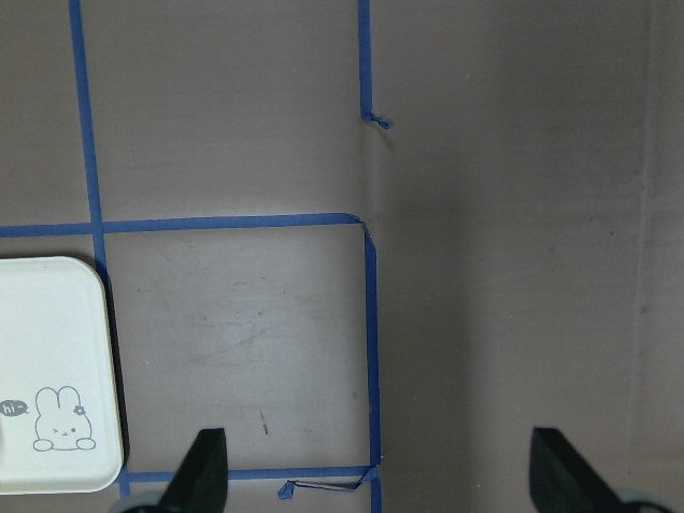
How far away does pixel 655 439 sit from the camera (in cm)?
46.4

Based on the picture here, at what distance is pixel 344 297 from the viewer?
44.8 cm

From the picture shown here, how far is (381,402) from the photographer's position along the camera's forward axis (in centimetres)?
46.1

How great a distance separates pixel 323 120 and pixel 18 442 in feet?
1.35

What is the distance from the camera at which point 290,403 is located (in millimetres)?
462

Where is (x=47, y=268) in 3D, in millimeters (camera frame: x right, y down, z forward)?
(-261, 11, 444)

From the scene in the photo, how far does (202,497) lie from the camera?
11.9 centimetres

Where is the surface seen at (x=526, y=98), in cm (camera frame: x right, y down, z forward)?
(15.6, -13.4, 42.2)

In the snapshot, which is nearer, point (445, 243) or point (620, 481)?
point (445, 243)

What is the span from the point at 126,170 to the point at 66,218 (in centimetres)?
7.0

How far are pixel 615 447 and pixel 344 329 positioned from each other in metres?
0.28

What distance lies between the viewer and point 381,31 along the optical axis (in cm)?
41.5

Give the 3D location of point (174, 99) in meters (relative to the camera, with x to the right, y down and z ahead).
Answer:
(-0.142, -0.133, 0.425)

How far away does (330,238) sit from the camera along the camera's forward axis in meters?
0.44

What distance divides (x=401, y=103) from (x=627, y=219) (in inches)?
8.76

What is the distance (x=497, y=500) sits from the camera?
0.47m

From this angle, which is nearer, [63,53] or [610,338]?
[63,53]

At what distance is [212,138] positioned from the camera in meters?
0.43

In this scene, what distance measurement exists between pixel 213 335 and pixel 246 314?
0.04 m

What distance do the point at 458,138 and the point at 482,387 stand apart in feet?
0.74
